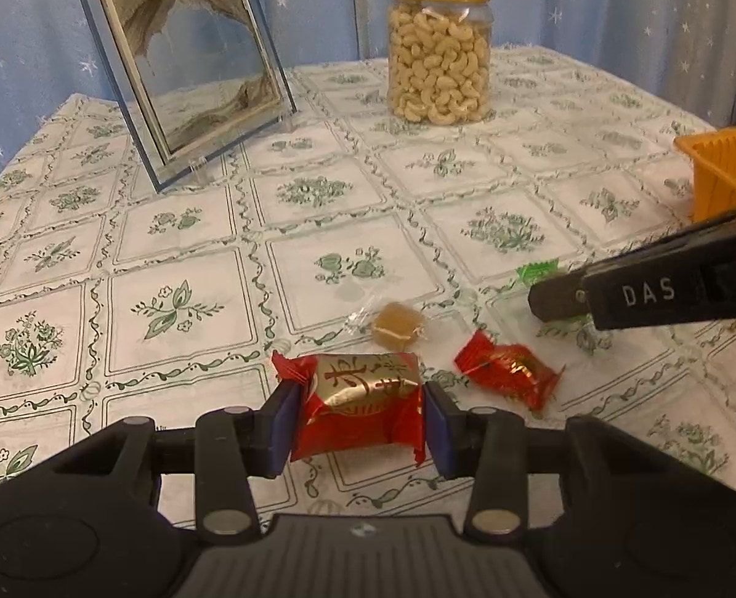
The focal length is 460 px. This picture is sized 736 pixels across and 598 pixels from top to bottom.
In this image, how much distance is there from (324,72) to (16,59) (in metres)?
0.46

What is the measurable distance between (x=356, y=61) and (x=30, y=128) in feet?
1.64

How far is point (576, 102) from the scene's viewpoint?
1.476 ft

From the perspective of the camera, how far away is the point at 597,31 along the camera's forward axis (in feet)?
2.48

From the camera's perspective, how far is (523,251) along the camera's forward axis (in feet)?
0.87

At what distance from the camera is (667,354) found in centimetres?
20.4

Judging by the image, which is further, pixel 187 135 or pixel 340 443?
pixel 187 135

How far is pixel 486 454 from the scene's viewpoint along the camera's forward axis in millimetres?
83

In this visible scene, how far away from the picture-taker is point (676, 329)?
0.705ft

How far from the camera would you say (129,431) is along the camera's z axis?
8.6cm

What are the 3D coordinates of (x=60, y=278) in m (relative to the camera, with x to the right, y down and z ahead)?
(-0.203, -0.012, 0.256)

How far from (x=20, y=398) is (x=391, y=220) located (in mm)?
246

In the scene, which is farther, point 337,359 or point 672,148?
point 672,148

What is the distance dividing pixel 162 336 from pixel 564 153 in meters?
0.34

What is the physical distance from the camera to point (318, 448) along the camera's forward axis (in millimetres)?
143

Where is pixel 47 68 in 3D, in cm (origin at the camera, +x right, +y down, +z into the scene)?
(-45.3, -32.0, 47.0)

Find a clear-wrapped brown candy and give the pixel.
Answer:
(396,324)

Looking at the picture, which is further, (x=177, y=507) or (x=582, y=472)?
(x=177, y=507)

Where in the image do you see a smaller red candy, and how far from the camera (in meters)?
(507, 374), 0.185 meters
